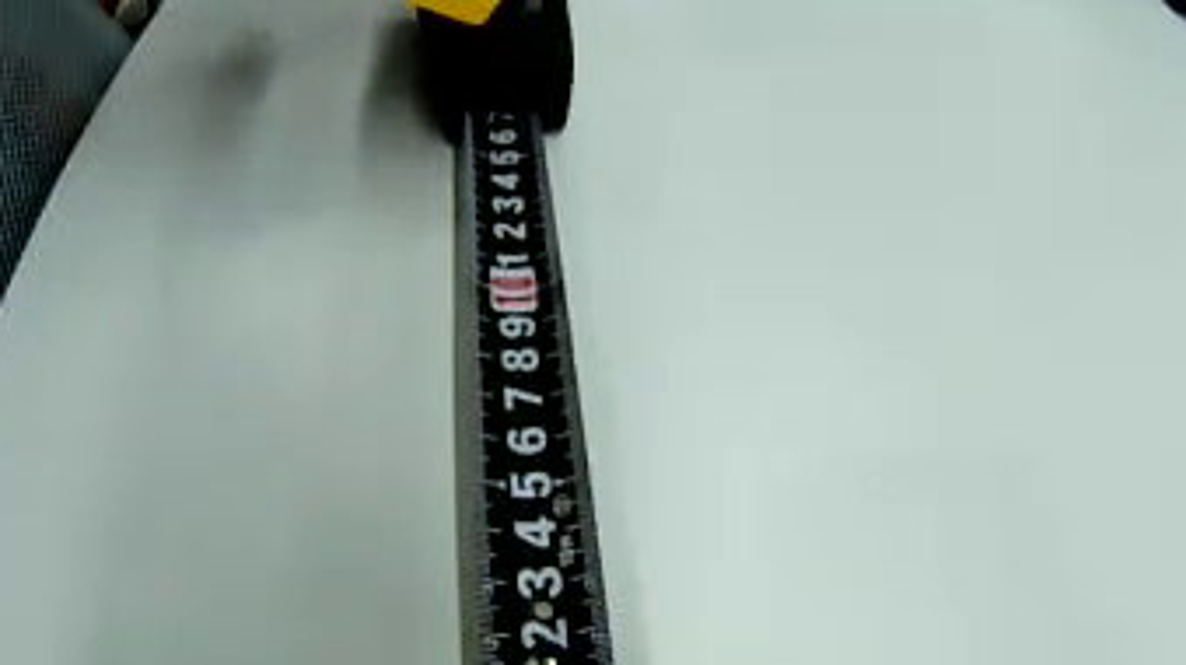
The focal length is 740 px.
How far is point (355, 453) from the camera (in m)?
0.16
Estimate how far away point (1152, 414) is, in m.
0.15
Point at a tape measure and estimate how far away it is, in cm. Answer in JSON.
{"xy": [540, 649], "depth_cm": 11.6}
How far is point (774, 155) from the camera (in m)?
0.21
